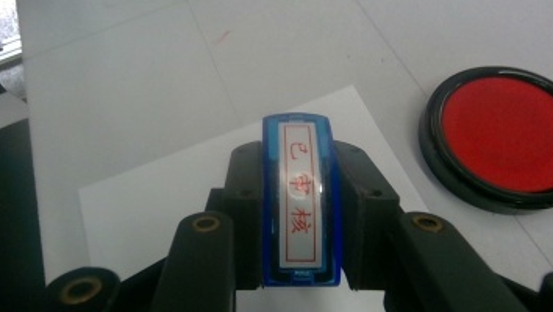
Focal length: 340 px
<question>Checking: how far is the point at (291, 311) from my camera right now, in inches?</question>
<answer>Roughly 5.5in</answer>
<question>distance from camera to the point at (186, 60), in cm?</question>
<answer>Roughly 19.2cm</answer>
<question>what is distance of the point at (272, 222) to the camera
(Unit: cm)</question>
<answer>Roughly 7.9cm</answer>
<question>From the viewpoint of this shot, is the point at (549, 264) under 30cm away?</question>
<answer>Yep</answer>
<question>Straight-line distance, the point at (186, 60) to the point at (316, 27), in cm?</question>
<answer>Roughly 7.7cm</answer>
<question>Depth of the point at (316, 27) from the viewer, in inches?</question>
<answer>Roughly 7.7in</answer>
